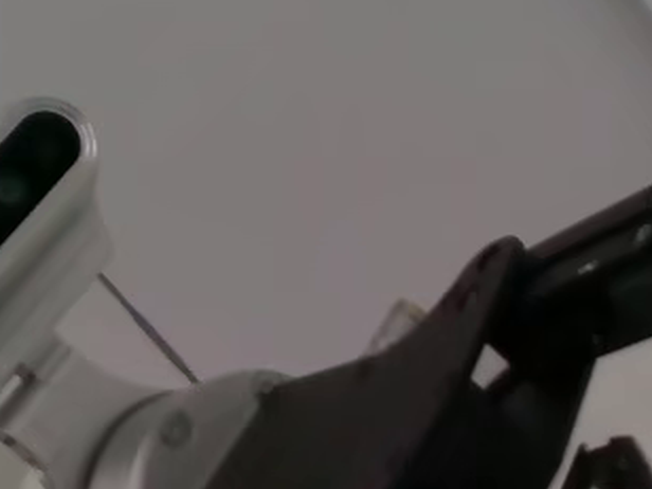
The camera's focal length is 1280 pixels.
As far as I can tell, point (365,151) is 76 cm from the camera.
Taking depth into account, point (485,1) and point (443,96) are 6 cm apart.
The distance of point (365,151) from point (557,206) is about 13 cm.
In camera coordinates, point (557,206) has a depth of 79 cm.
The distance of point (614,142) from point (479,17) is about 12 cm.
From where the picture was taken, point (187,77) is about 74 cm away.
From the viewpoint of this photo, point (479,17) is 76 cm away.
